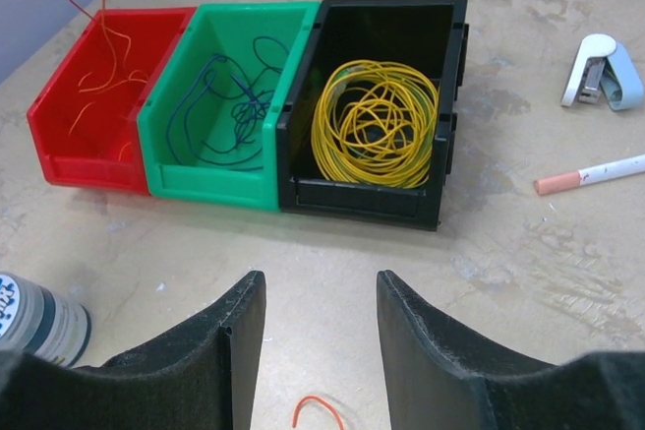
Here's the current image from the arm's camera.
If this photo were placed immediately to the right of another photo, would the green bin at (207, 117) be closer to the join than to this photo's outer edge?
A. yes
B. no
A
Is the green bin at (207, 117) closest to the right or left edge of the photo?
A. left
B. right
A
